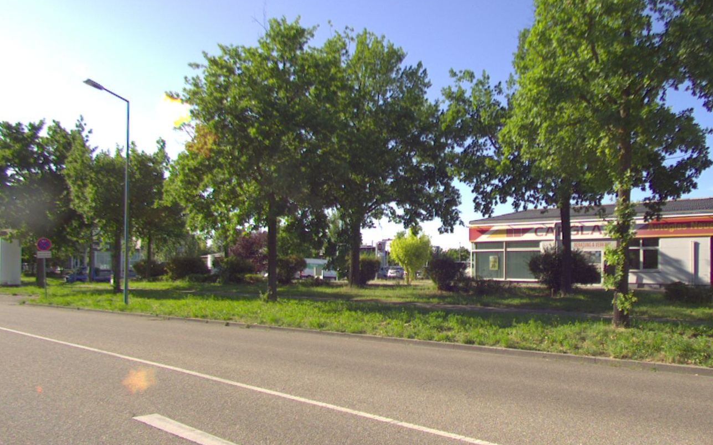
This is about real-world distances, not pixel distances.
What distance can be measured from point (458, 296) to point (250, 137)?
11822 millimetres

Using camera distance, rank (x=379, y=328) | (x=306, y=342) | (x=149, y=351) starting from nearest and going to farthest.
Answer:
(x=149, y=351), (x=306, y=342), (x=379, y=328)

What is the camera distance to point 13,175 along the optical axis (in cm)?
3815

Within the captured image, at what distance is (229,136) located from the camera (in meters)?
17.6

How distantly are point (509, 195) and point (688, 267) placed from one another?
13.4m

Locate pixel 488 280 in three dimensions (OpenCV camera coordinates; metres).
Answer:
(5.86, 2.51, 23.85)

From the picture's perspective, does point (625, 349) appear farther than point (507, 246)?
No

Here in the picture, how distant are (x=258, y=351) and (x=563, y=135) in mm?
9838

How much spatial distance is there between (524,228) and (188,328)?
23.5 m

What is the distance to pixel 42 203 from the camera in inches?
1437

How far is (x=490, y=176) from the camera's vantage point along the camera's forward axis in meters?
21.9

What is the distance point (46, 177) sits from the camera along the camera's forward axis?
3453 centimetres

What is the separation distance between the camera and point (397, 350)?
11292 millimetres

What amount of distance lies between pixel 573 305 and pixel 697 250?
13429mm

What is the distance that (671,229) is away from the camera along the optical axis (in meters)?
27.9

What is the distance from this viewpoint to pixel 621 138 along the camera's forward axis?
1086 centimetres

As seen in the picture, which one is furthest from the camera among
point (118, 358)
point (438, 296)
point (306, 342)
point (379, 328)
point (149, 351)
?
point (438, 296)

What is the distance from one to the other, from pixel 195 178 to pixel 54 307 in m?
10.2

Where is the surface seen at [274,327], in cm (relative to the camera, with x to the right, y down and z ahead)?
(-224, 284, 1541)

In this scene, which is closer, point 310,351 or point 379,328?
point 310,351

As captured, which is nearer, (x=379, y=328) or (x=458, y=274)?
(x=379, y=328)

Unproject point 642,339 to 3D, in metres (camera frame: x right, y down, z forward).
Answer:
(5.58, 2.20, 10.22)

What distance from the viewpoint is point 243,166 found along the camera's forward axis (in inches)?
665
